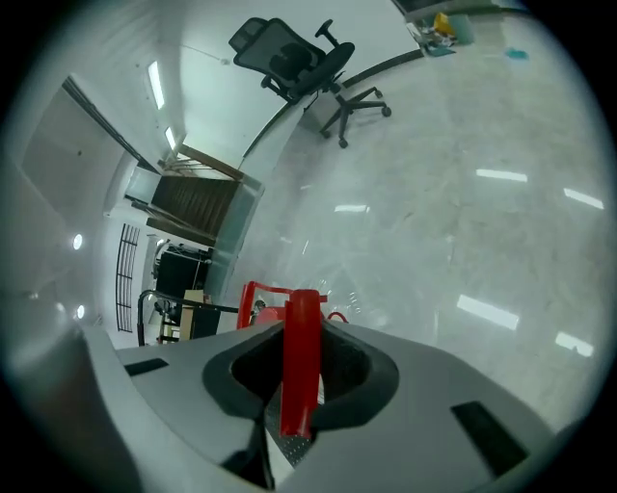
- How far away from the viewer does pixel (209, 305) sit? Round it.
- Pixel (209, 305) sits 66 centimetres from the camera.
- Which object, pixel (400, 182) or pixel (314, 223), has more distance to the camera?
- Comparing pixel (314, 223) and pixel (400, 182), the more distant object is pixel (314, 223).
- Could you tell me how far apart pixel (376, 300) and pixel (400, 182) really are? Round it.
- The actual distance between pixel (376, 300) and pixel (400, 182) is close to 55 centimetres.
